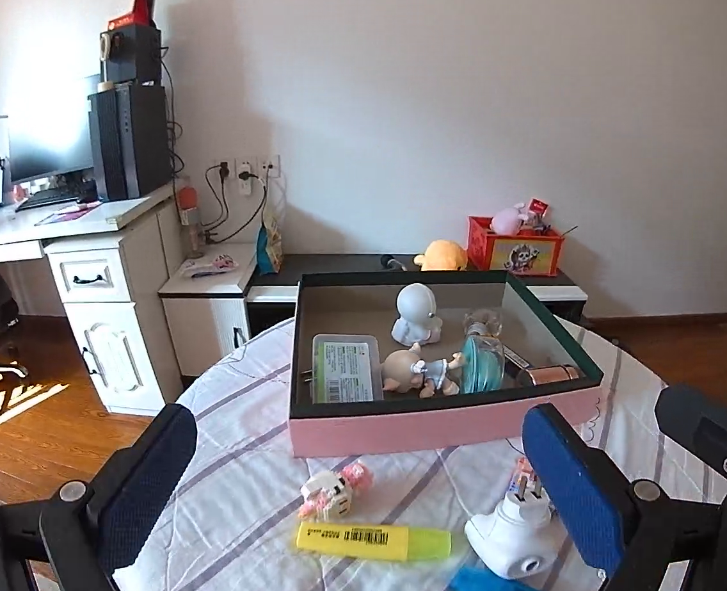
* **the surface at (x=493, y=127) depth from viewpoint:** 134.2 centimeters
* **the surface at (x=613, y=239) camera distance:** 155.8 centimeters
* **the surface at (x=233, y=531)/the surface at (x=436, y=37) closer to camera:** the surface at (x=233, y=531)
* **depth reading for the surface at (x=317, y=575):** 20.5 centimeters
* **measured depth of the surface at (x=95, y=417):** 116.2 centimeters
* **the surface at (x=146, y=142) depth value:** 106.1 centimeters
